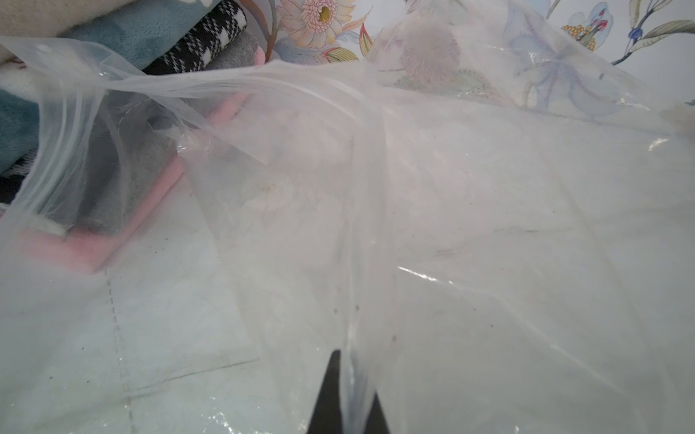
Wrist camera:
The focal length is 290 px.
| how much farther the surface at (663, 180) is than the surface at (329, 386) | 0.238 m |
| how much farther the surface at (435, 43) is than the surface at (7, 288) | 0.195 m |
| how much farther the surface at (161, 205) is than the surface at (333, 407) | 0.208 m |
